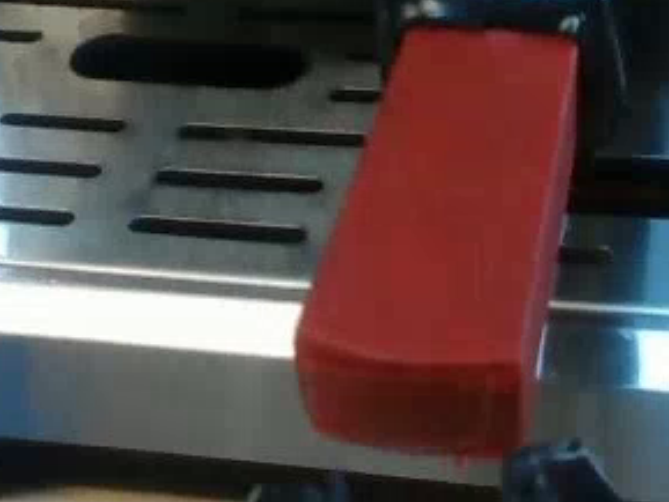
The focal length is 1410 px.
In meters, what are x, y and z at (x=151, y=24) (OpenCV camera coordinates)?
(-0.044, -0.055, 0.345)

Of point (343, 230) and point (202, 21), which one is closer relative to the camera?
point (343, 230)

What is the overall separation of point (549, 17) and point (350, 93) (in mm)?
167

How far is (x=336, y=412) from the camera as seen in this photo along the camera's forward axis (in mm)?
131

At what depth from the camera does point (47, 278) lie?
0.282 metres

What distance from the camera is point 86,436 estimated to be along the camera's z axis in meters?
0.286

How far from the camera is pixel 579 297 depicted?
0.853 ft

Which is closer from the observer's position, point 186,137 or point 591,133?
point 591,133

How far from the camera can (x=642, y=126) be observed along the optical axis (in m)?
0.294

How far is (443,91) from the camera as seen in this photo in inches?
5.90

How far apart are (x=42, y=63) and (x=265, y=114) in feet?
0.196

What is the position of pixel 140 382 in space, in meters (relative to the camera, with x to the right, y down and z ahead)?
(-0.038, 0.026, 0.276)

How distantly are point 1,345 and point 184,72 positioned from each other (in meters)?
0.091

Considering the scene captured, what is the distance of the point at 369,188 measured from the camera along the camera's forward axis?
0.461ft

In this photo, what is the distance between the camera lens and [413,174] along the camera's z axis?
14.1cm

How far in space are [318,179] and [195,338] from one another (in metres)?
0.047

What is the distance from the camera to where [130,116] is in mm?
318

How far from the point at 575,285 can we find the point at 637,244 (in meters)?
0.017

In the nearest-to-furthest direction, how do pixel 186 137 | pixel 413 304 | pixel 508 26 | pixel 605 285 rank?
pixel 413 304 < pixel 508 26 < pixel 605 285 < pixel 186 137

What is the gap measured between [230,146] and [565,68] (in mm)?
163

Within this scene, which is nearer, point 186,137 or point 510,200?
point 510,200

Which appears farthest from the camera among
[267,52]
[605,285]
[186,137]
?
[267,52]

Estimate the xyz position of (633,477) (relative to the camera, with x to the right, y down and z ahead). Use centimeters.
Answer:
(5.5, 4.2, 25.9)
